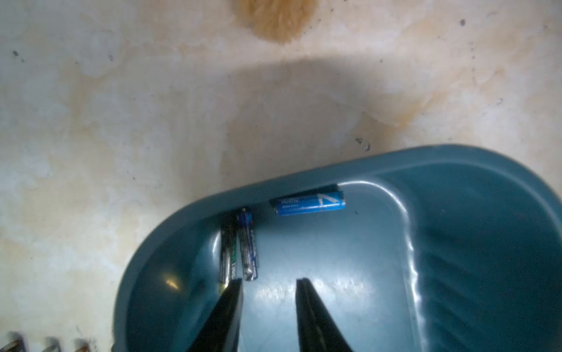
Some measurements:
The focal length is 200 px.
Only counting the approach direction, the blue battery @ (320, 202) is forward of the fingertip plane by 38 millimeters.
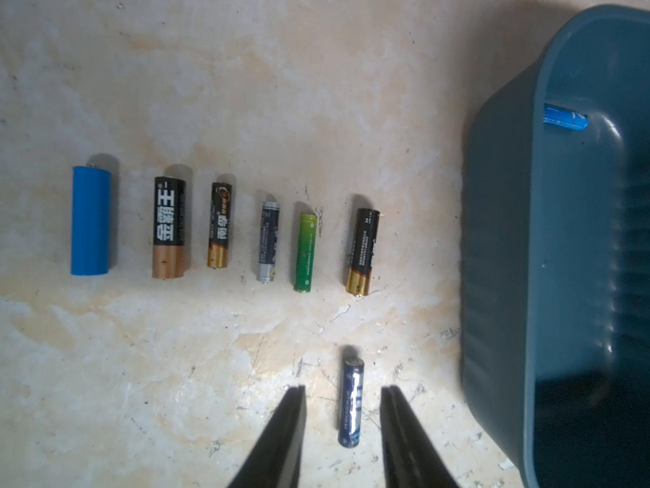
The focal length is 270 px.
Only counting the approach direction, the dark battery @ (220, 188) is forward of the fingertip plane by 78 millimeters.
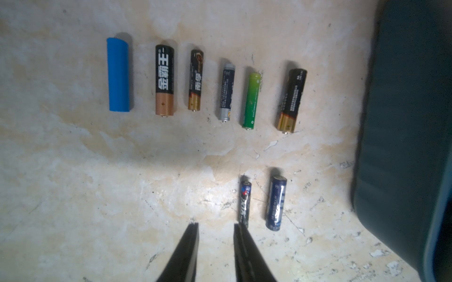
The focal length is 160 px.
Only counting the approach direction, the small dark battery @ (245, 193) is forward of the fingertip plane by 46 millimeters.
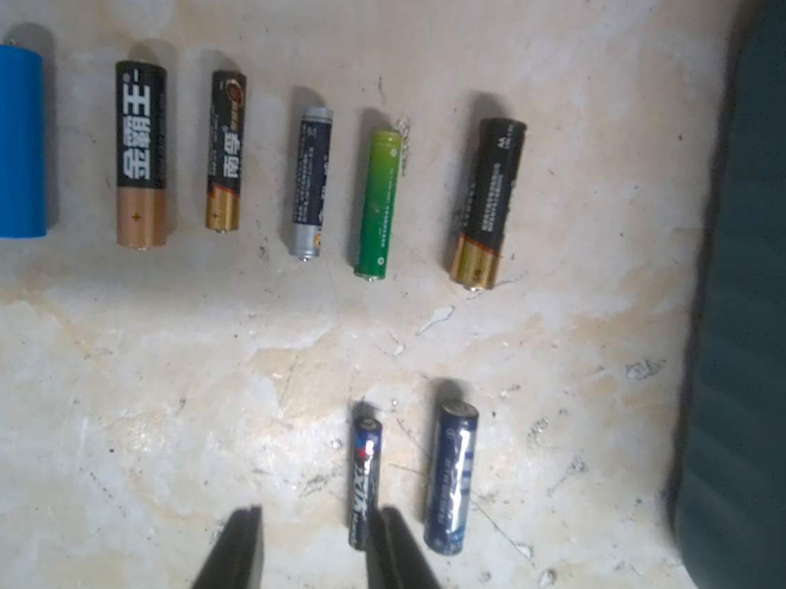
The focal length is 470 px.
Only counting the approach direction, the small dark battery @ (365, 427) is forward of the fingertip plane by 54 millimeters.
